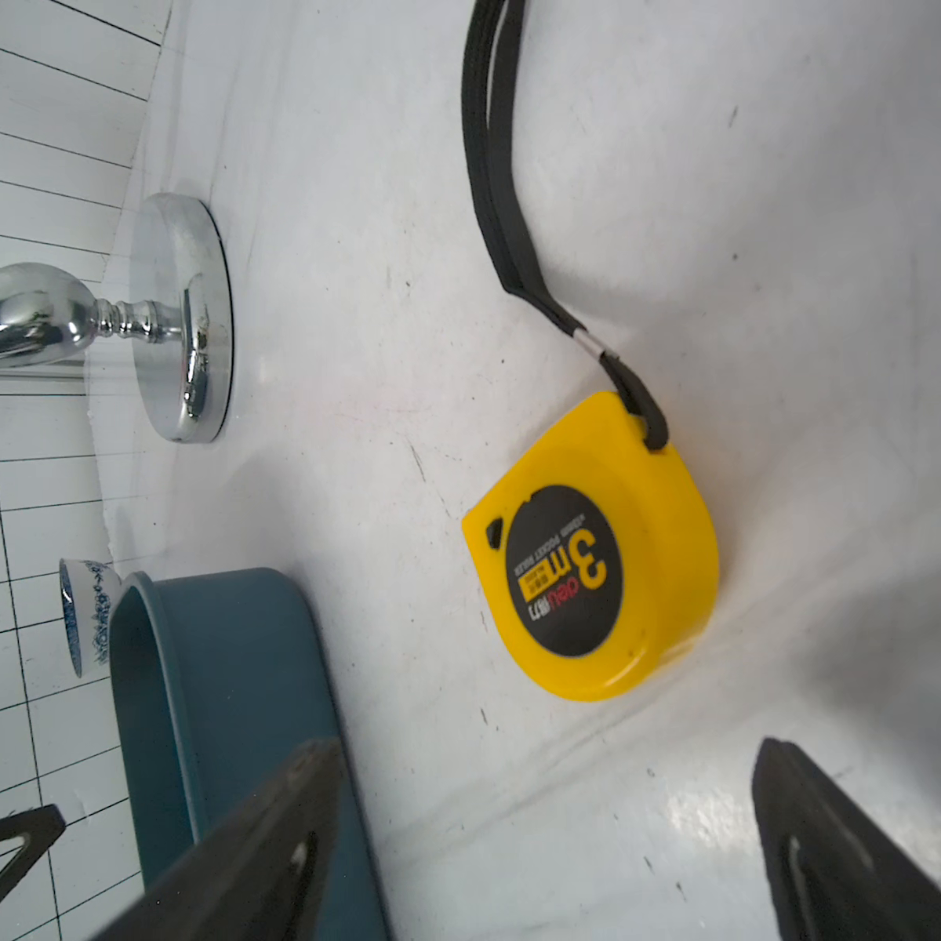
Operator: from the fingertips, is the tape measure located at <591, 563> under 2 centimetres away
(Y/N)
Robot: N
